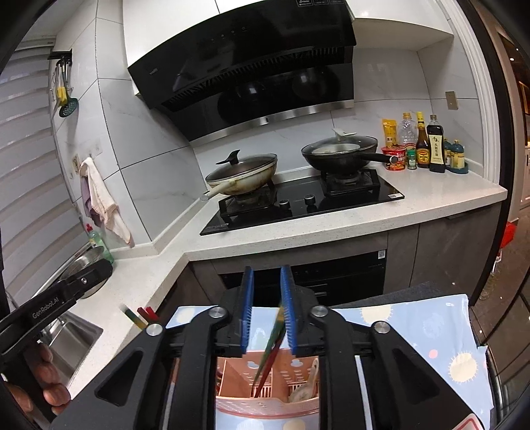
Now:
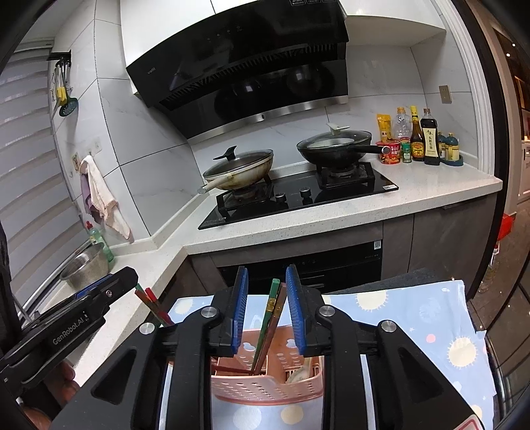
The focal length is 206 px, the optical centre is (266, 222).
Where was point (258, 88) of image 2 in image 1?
[262, 91]
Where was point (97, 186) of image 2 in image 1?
[97, 189]
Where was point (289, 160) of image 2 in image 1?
[293, 164]
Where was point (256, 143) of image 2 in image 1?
[260, 147]
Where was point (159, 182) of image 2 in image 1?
[161, 186]
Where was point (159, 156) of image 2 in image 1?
[161, 159]
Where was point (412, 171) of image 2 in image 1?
[417, 179]
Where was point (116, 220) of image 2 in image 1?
[116, 224]
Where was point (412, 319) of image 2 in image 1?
[416, 334]
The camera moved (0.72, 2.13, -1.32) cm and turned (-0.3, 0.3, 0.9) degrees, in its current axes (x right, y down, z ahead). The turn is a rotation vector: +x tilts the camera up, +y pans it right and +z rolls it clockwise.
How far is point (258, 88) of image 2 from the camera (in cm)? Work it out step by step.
Match in image 1: (262, 91)
Lens distortion: too large to triangulate
Estimated depth ~ 79.7 cm
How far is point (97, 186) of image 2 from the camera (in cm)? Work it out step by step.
Match in image 1: (97, 189)
Lens distortion: too large to triangulate
Estimated depth ~ 58.7 cm
